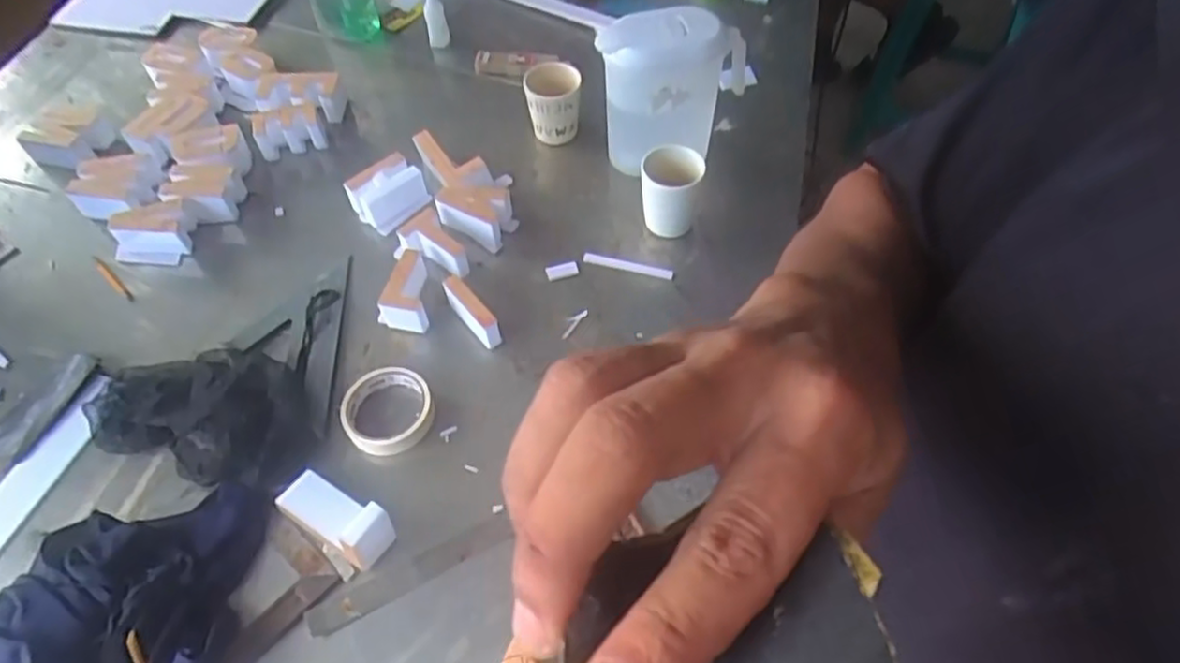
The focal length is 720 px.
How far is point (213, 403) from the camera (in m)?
0.723
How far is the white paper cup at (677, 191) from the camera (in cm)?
85.5
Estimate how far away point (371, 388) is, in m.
0.731
